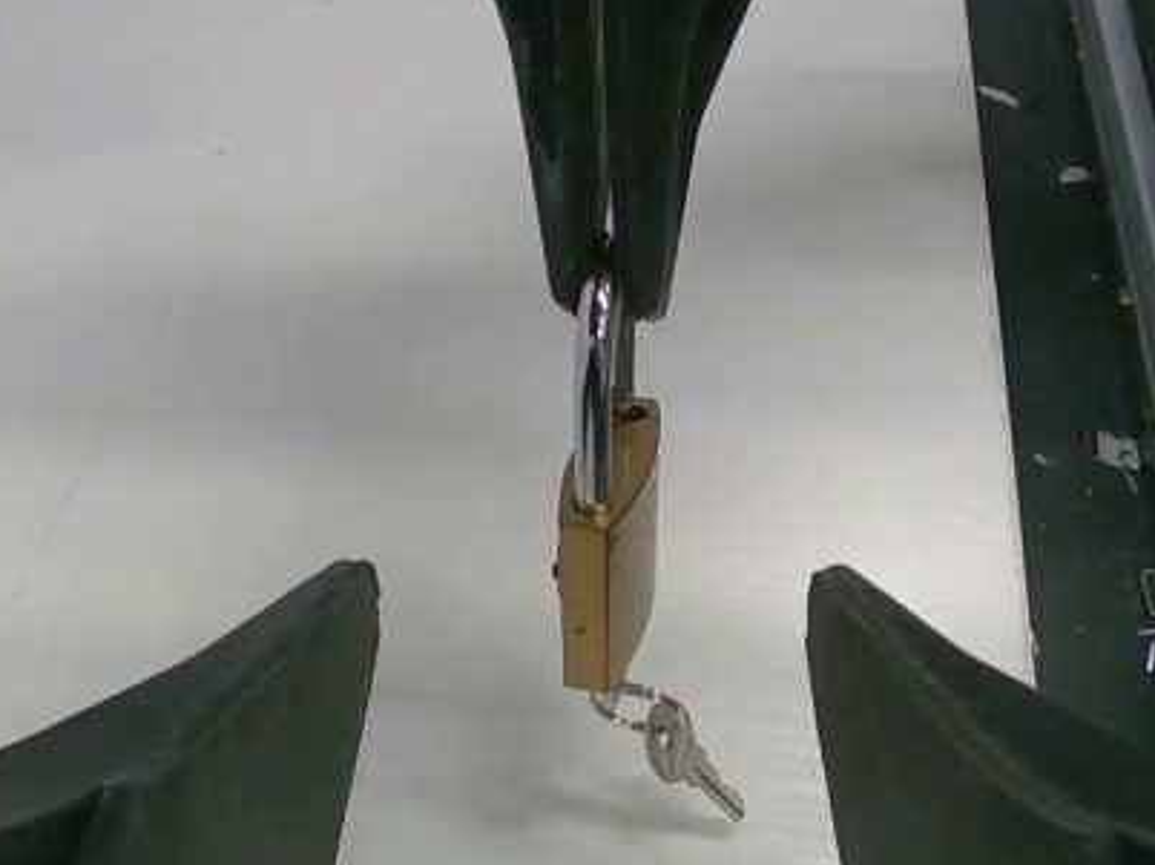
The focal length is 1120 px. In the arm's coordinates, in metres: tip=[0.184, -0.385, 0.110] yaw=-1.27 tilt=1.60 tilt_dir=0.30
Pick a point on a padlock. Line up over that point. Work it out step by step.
Padlock: pixel (604, 544)
Where the gripper would land: (592, 621)
Error right in the picture ~ 0.003 m
Error up in the picture ~ 0.005 m
Picture right, in the arm's axes = (cos(yaw), sin(yaw)) = (cos(-1.27), sin(-1.27)) = (0.296, -0.955)
Picture up, in the arm's axes = (-sin(yaw), cos(yaw)) = (0.955, 0.296)
Move = error right * picture right + error up * picture up = 0.003 * (0.296, -0.955) + 0.005 * (0.955, 0.296) = (0.006, -0.001) m
Target = tip + move = (0.184, -0.385) + (0.006, -0.001) = (0.190, -0.386) m
Length of the move = sqrt(0.006**2 + (-0.001)**2) = 0.006 m
Already lined up (within 0.02 m)? 0.006 < 0.02, so yes
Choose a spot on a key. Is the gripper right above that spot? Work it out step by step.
Key: pixel (676, 754)
Where the gripper would land: (592, 621)
Error right in the picture ~ 0.011 m
Error up in the picture ~ 0.015 m (measured in the arm's xy plane; from this camera angle, the point appears below the landing spot)
Picture right, in the arm's axes = (cos(yaw), sin(yaw)) = (cos(-1.27), sin(-1.27)) = (0.296, -0.955)
Picture up, in the arm's axes = (-sin(yaw), cos(yaw)) = (0.955, 0.296)
Move = error right * picture right + error up * picture up = 0.011 * (0.296, -0.955) + 0.015 * (0.955, 0.296) = (0.018, -0.006) m
Target = tip + move = (0.184, -0.385) + (0.018, -0.006) = (0.202, -0.391) m
Length of the move = sqrt(0.018**2 + (-0.006)**2) = 0.019 m
Lined up (within 0.02 m)? 0.019 < 0.02, so yes
